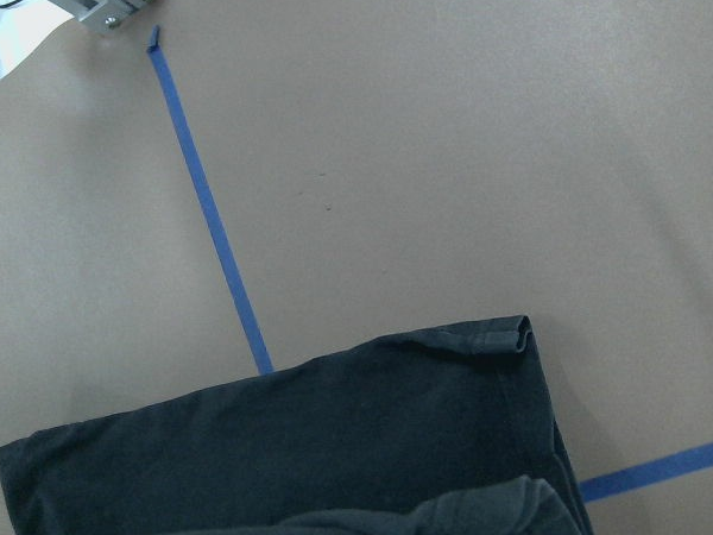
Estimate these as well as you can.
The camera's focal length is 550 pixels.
<question>Find how much deeper the surface at (x=90, y=24) is than the surface at (x=494, y=93) in this image.</question>
<answer>About 7.9 cm.</answer>
